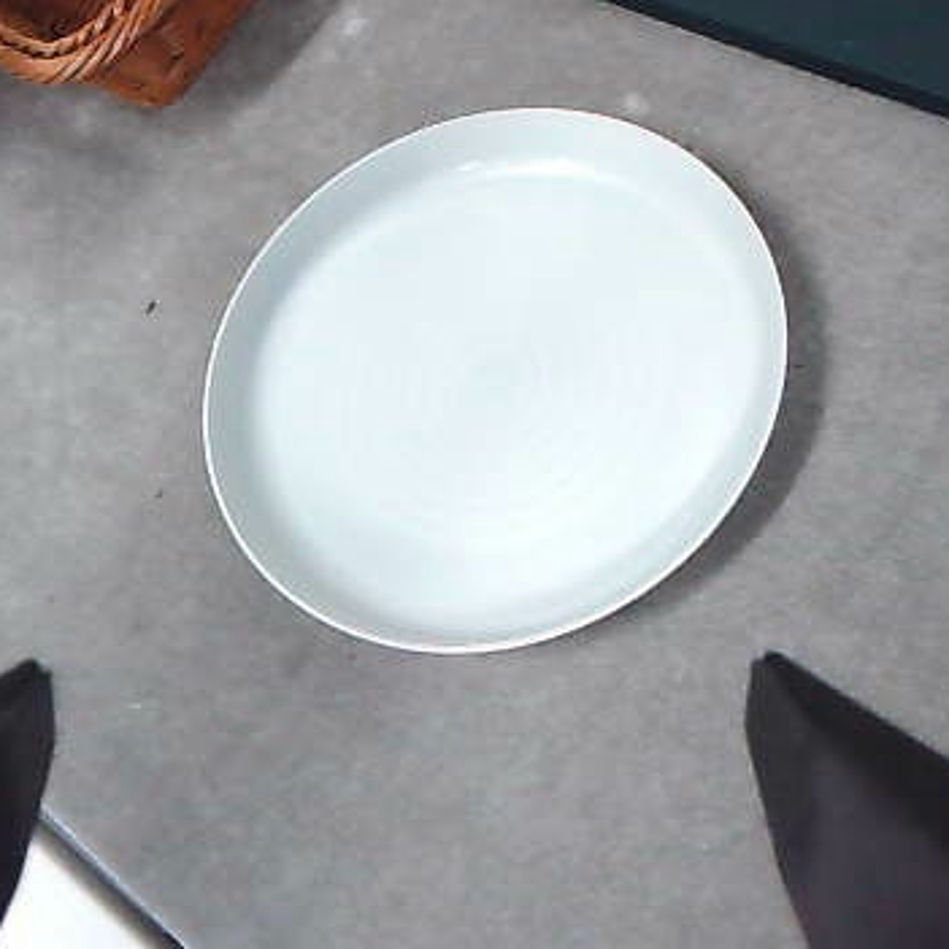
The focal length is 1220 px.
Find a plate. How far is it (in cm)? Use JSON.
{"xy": [496, 374], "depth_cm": 38.9}
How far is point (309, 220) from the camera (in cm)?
42.6
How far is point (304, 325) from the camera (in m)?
0.422
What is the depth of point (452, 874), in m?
0.334
